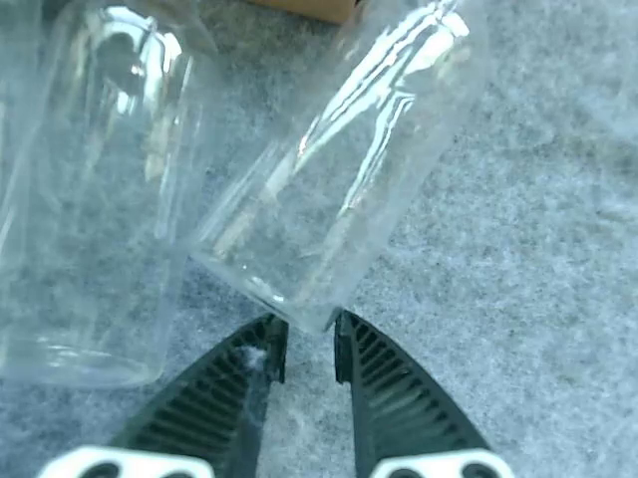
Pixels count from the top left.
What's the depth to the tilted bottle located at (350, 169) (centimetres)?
approximately 13.1 cm
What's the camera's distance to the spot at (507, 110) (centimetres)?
approximately 14.6 cm
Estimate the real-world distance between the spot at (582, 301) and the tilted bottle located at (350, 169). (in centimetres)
approximately 8.5 cm
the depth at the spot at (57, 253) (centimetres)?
approximately 12.8 cm
